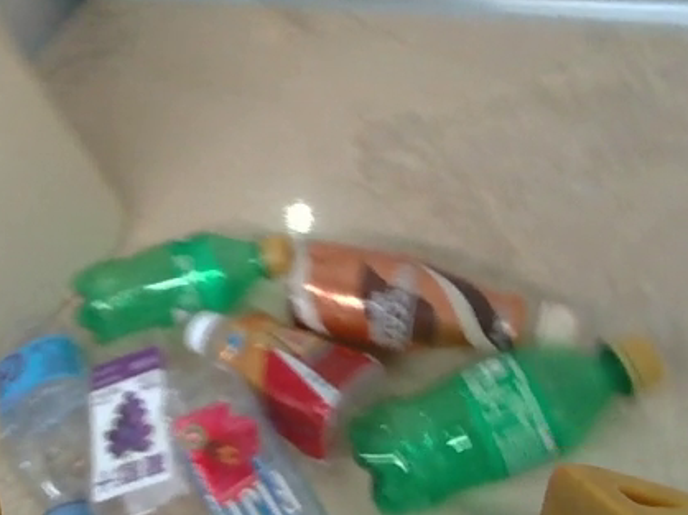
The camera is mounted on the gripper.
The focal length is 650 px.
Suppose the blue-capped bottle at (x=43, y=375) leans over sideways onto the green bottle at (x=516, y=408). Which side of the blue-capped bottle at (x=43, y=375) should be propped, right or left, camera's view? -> right
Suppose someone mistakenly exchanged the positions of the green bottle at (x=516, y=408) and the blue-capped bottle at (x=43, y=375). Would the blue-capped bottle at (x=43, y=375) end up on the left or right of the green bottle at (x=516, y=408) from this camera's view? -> right
